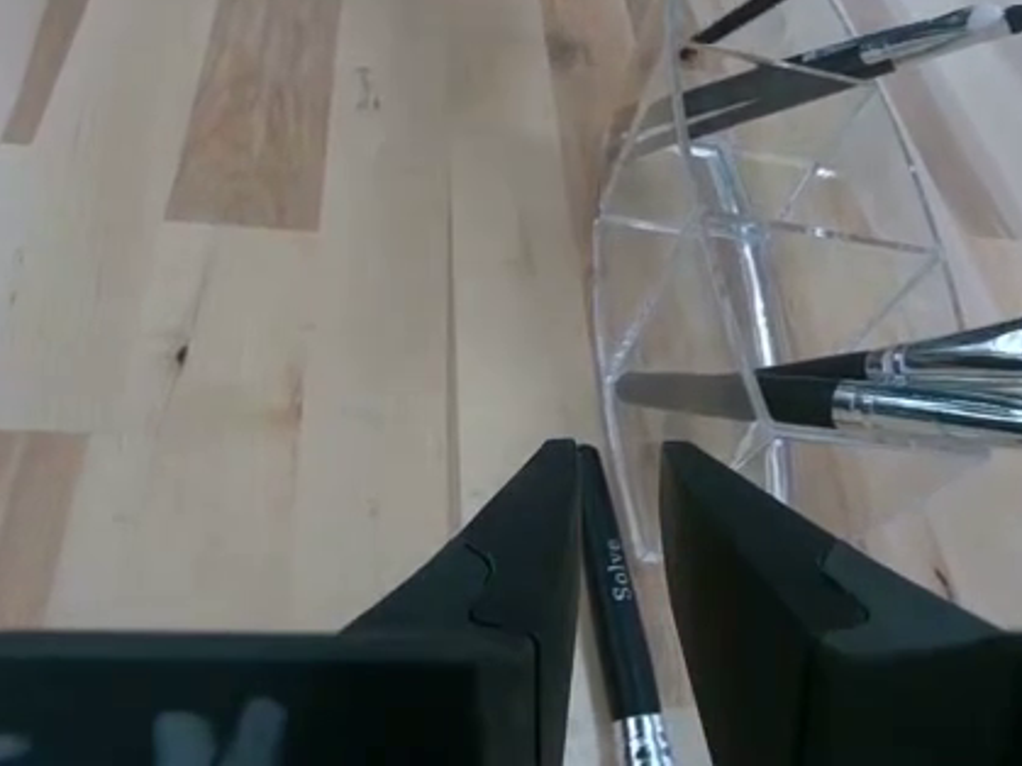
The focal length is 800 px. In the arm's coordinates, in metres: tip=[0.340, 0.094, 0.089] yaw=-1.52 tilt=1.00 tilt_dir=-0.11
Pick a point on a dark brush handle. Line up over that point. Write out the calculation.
Dark brush handle: pixel (620, 623)
Spot straight below the gripper: (479, 651)
Offset right in the image ≈ 0.037 m
Offset up in the image ≈ 0.009 m
Image right, in the arm's axes = (cos(yaw), sin(yaw)) = (cos(-1.52), sin(-1.52)) = (0.051, -0.999)
Image up, in the arm's axes = (-sin(yaw), cos(yaw)) = (0.999, 0.051)
Move = offset right × image right + offset up × image up = 0.037 × (0.051, -0.999) + 0.009 × (0.999, 0.051) = (0.011, -0.037) m
New position = tip + move = (0.340, 0.094) + (0.011, -0.037) = (0.351, 0.057) m
Length of the move = √(0.011² + (-0.037)²) = 0.039 m
Lined up to begin with (within 0.02 m)? 0.039 ≥ 0.02, so no
